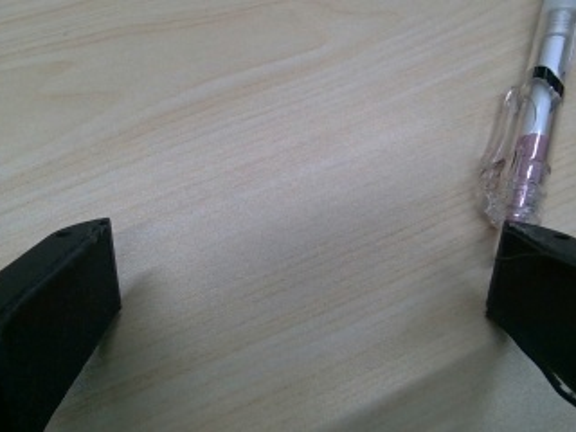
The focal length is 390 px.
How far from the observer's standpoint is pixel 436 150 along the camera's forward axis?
0.394ft

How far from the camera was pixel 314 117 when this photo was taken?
12.4 cm

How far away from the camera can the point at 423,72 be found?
13.4 centimetres

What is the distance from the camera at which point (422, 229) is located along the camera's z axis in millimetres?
108

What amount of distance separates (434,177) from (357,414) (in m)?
0.07

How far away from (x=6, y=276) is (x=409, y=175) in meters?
0.10

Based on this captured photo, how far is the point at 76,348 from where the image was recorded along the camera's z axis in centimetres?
7.0

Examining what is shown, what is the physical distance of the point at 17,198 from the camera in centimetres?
10.9

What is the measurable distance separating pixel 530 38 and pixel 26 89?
6.96 inches

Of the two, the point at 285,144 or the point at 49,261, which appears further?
the point at 285,144

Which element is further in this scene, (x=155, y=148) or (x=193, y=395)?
(x=155, y=148)

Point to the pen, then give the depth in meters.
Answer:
[533,116], 0.115 meters

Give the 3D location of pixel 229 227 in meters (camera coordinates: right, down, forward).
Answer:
(-0.016, 0.003, 0.107)

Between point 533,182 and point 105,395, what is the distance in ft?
0.39

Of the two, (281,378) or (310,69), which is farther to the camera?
(310,69)

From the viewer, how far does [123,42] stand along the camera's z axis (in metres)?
0.14

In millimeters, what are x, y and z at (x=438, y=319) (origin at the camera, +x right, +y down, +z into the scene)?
(37, 26, 98)

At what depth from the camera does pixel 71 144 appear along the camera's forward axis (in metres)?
0.12
